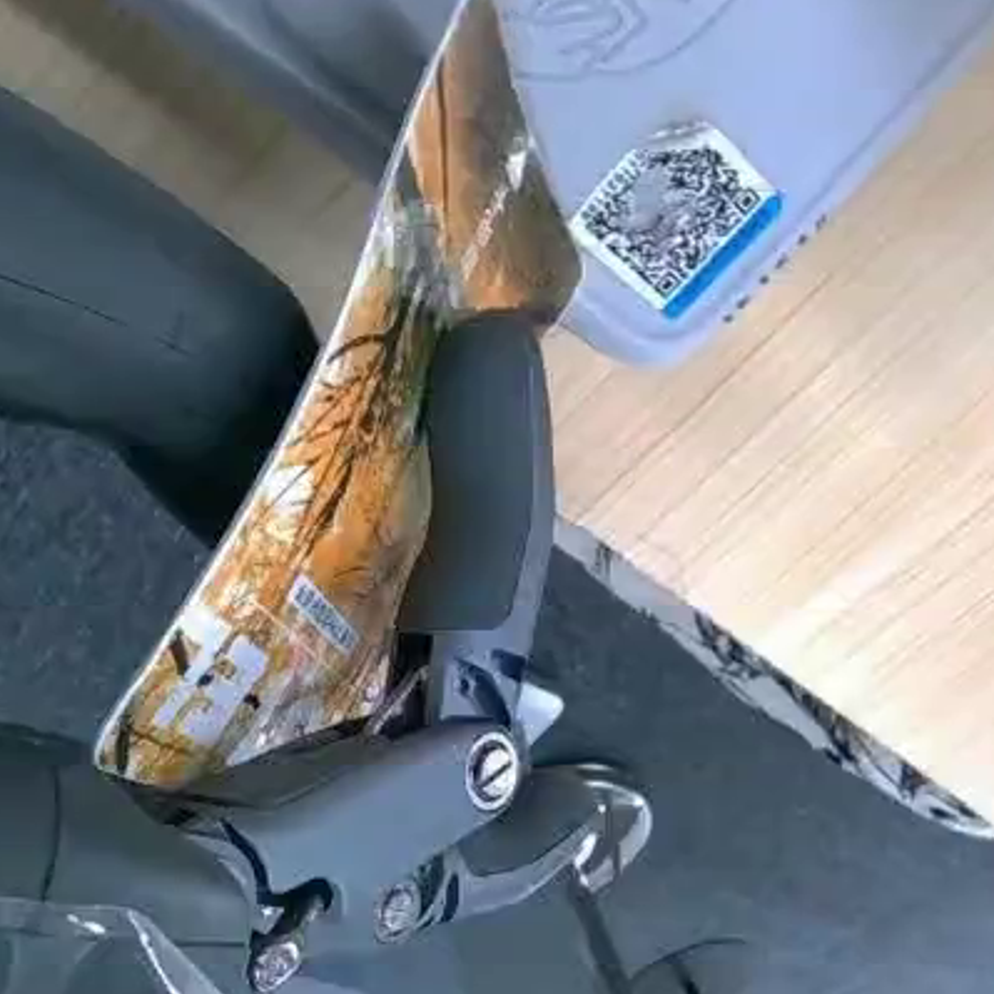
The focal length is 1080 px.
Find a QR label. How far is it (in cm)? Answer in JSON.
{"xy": [686, 203], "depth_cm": 14.5}
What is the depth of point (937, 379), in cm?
21.9
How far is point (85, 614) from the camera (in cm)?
118.5
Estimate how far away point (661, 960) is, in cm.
201.1
